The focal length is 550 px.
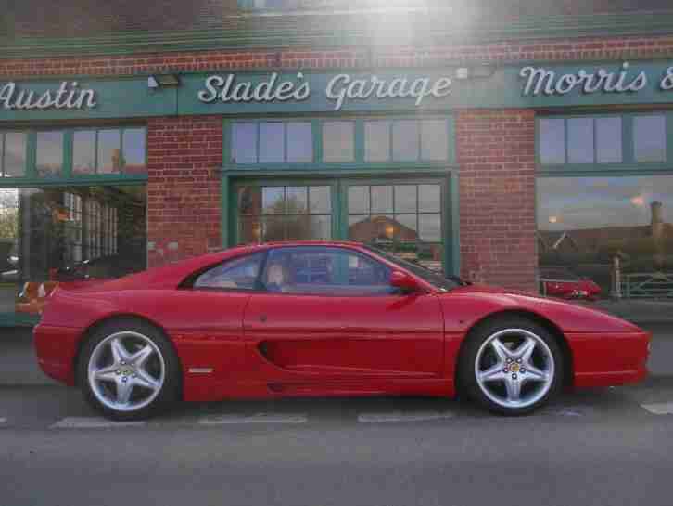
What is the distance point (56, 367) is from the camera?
3.96 m

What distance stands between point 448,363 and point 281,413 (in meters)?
1.28

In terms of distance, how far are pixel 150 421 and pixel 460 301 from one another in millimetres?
2305

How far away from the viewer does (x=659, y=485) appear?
271 cm

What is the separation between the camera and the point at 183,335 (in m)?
3.79

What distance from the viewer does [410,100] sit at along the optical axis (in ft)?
24.7

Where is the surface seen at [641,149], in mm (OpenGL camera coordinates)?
(4195, 1426, -7617)

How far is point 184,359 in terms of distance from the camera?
12.4 feet

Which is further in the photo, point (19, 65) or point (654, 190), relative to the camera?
point (654, 190)

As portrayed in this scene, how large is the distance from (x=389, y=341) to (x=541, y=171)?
193 inches

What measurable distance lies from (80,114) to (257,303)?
5.43 metres

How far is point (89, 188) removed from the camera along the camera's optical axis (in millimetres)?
8031

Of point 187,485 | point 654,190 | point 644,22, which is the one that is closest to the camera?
point 187,485

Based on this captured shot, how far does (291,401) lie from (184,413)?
83 cm

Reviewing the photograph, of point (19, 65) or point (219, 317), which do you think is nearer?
point (219, 317)

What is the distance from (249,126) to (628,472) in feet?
20.5

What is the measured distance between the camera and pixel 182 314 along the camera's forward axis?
3.83 metres

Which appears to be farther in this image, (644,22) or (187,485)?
(644,22)

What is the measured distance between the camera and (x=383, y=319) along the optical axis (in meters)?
3.75

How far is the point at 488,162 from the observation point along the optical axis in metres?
7.53

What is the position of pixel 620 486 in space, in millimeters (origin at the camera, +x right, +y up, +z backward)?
(1395, -1142, -2723)

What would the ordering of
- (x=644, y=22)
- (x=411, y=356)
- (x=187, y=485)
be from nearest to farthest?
1. (x=187, y=485)
2. (x=411, y=356)
3. (x=644, y=22)

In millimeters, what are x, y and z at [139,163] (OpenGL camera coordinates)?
(-2791, 1261, -7859)
